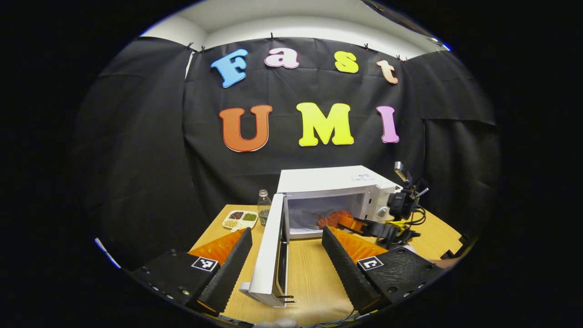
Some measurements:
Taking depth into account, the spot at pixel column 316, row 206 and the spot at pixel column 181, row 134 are 36 inches apart.
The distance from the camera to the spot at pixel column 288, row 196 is 16 inches.
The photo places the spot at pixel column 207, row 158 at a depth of 30 inches.
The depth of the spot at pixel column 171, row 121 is 24 inches.
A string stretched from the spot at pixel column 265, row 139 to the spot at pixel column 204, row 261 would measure 31 inches.
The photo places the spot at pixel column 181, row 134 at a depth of 27 inches.
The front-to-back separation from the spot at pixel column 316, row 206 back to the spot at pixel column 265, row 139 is 6 inches.
